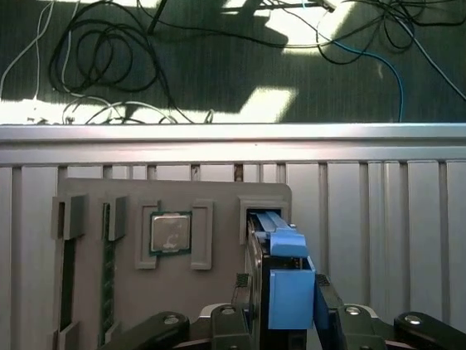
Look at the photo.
As a shutter curtain closes across the frame starting from the left, which is hidden last, the disk or the processor chip at pixel (169, 232)?
Options: the processor chip | the disk
the disk
If the processor chip at pixel (169, 232) and the disk traded places, would the processor chip at pixel (169, 232) then be on the right or left of the disk in the photo?
Options: right | left
right
Would a gripper entering from the left border of the photo reach the grey holder tray at pixel (99, 194) sooner than one entering from the right border?
Options: no | yes
yes
To hold on to the grey holder tray at pixel (99, 194) for as long as possible while panning, which way should the camera go, right or left?
Options: left | right
left
